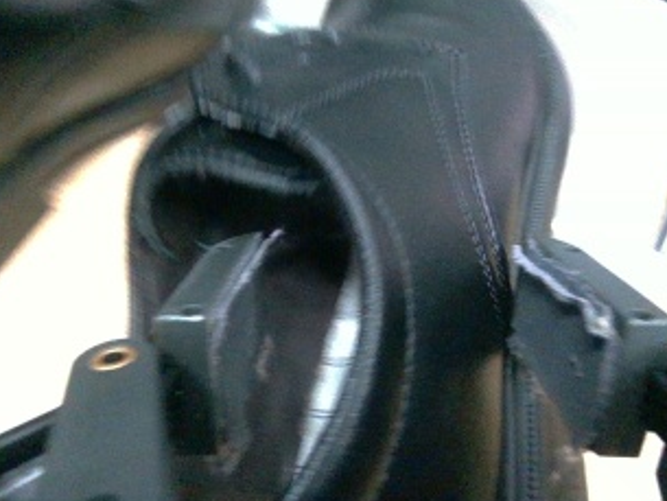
What distance separates the spot @ (438, 184) from the camera, in cm?
10.9 centimetres.
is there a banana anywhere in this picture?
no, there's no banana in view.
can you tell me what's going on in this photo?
a robot gripper has its two dark jaws on either side of part of a black, stitched item that looks like a shoe, with a blurry brown and dark object at the upper left and a bright background.
Next: pixel (167, 338) or pixel (294, 14), which is closer to the camera?
Pixel (167, 338).
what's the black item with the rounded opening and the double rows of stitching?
it looks like a black leather shoe or boot.
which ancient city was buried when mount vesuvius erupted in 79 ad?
pompeii was buried by that eruption, along with nearby towns like herculaneum.
